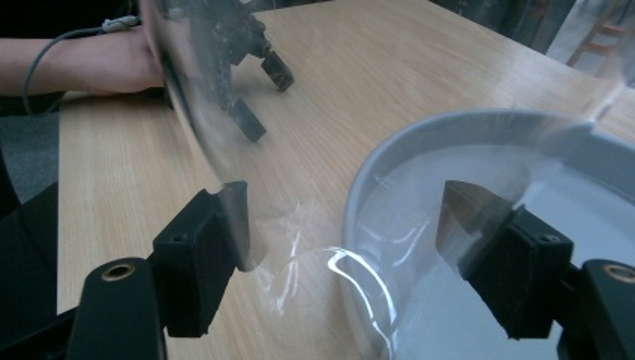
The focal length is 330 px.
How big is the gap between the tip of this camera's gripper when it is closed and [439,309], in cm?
11.1

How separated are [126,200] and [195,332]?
207mm

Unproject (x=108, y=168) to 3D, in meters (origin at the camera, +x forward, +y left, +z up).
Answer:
(0.268, 0.173, 0.009)

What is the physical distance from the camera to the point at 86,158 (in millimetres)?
276

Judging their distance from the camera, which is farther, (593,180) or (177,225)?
(593,180)

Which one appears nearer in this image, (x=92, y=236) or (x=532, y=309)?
(x=532, y=309)

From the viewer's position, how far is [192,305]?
0.072m

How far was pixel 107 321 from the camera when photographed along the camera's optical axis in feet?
0.169

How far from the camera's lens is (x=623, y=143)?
0.233 meters

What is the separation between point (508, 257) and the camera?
75 mm

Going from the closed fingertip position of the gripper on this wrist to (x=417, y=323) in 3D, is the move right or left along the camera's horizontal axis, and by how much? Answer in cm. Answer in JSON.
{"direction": "right", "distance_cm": 4.5}

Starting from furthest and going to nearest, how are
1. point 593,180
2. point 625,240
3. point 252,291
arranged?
point 593,180 → point 625,240 → point 252,291

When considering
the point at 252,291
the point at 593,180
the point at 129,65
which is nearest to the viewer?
the point at 252,291

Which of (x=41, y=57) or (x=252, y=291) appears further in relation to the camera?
(x=41, y=57)

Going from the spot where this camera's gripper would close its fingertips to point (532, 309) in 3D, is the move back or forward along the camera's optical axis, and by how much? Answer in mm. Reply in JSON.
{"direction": "back", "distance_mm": 41}

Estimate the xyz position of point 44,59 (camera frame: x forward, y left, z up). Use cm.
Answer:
(28.7, 24.2, 10.7)

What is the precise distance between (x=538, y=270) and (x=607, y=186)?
0.247 metres

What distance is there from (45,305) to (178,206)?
15.5cm

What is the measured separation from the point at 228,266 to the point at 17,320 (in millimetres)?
292

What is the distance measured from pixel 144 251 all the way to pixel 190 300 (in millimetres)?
168

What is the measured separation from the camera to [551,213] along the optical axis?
229 millimetres

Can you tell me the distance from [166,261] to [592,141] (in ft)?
0.985

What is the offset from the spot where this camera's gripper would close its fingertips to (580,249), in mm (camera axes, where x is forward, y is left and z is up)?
(98, -163, -39)

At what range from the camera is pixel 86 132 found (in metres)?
0.300

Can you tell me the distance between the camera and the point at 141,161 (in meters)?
0.276

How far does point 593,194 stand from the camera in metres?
0.242

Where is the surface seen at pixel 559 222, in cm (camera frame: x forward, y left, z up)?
(22.4, -16.8, -3.0)
